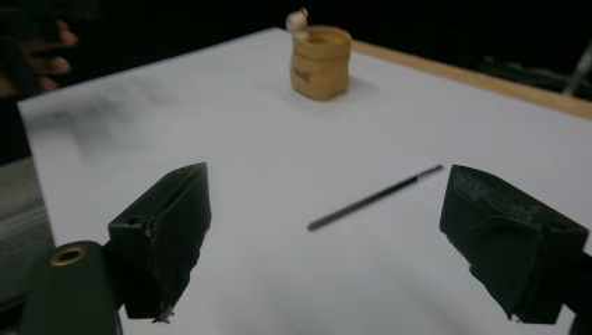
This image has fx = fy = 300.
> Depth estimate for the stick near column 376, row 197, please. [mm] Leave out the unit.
270
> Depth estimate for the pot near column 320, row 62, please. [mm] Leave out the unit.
378
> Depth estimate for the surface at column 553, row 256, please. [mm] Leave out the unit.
59
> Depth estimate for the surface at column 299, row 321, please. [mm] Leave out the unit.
191
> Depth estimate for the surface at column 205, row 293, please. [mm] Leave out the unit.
209
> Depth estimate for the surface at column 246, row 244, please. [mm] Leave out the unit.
238
